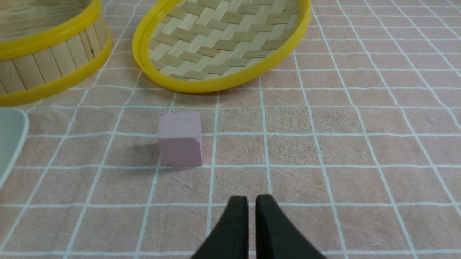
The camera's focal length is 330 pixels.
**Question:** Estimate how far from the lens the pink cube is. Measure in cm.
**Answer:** 27.2 cm

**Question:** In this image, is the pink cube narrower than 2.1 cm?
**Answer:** No

